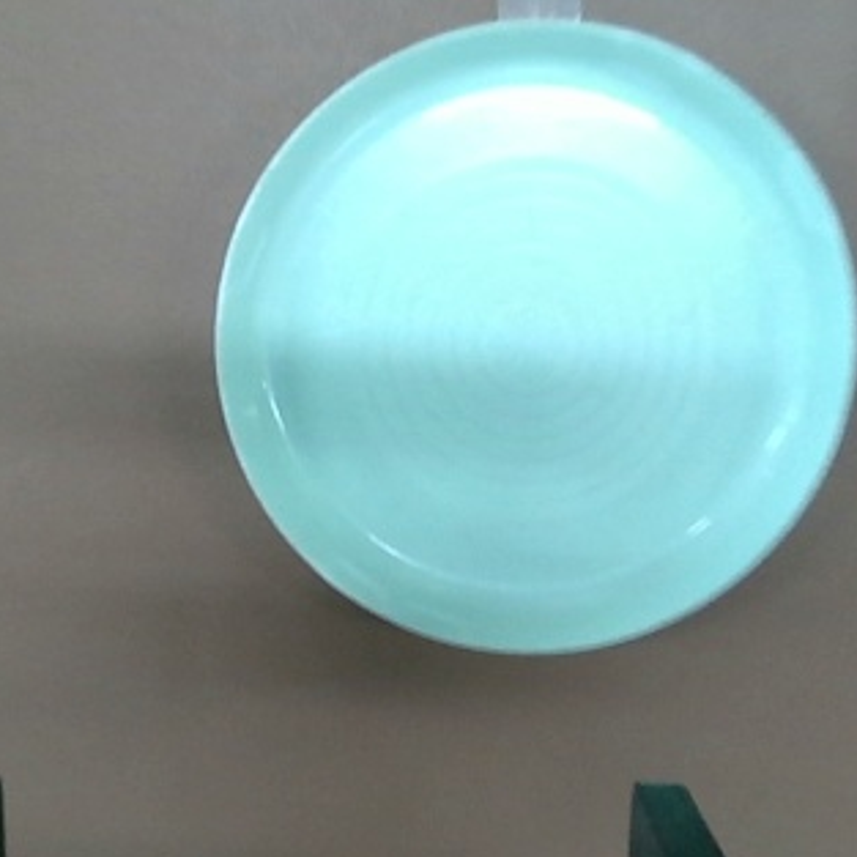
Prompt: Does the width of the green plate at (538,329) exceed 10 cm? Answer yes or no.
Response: Yes.

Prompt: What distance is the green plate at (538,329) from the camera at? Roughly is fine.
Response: 32 cm.

